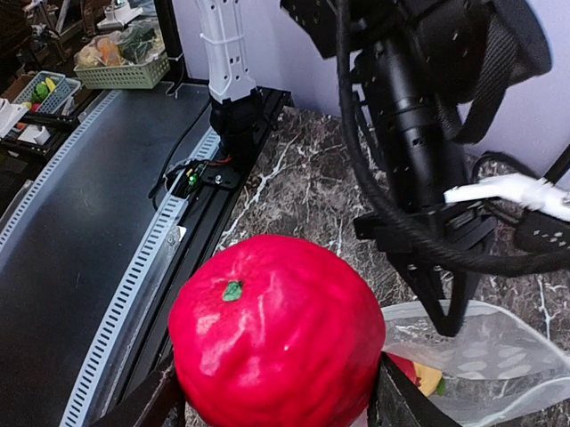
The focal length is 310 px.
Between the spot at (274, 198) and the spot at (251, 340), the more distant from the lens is the spot at (274, 198).
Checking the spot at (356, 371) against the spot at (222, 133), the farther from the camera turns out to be the spot at (222, 133).
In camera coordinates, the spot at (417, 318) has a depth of 21.6 cm.
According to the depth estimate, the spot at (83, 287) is 43.3 cm from the camera.
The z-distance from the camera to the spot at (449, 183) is 15.4 cm.
